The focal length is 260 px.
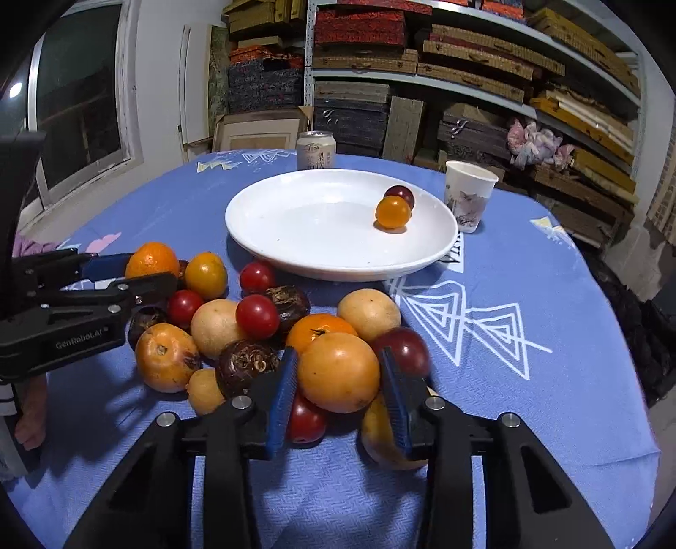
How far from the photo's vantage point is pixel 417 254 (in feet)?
0.803

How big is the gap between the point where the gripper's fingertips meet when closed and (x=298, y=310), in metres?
0.057

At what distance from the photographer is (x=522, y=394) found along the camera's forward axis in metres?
0.141

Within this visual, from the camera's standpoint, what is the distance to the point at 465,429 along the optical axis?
62mm

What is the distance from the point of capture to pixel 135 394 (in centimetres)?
12.8

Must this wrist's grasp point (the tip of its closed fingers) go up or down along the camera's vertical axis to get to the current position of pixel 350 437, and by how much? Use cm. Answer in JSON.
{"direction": "down", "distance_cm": 4.7}

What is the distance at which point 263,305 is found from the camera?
146 mm

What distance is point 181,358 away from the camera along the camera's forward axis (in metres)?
0.128

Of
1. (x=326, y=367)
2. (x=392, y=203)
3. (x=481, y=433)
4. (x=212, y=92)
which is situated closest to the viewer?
(x=481, y=433)

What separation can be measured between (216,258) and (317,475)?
17.1 cm

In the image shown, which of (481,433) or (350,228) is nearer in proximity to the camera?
(481,433)

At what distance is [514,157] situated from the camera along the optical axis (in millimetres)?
888

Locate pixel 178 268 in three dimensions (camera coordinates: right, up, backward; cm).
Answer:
(-12.0, 1.4, -16.5)

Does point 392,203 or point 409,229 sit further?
point 409,229

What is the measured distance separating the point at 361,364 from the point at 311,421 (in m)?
0.039

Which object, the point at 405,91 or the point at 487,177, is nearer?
the point at 487,177

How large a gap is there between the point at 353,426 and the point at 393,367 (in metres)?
0.058

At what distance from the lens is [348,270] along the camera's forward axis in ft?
0.593

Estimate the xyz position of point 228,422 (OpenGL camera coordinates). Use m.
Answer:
(-0.033, -0.040, -0.065)

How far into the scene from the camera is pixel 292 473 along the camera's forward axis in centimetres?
11.0

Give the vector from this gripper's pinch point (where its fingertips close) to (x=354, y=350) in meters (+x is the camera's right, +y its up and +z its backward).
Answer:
(0.005, 0.009, 0.019)

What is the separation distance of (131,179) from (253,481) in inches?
58.88

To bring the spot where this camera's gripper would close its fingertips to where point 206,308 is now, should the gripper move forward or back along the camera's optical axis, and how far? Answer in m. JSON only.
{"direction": "forward", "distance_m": 0.027}

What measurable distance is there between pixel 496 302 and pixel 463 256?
2.98 inches

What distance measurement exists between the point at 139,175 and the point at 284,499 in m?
1.533

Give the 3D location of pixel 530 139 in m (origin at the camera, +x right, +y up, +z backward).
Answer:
(0.868, 0.674, -0.799)

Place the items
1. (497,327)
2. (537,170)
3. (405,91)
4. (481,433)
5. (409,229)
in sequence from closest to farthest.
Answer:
1. (481,433)
2. (497,327)
3. (409,229)
4. (537,170)
5. (405,91)
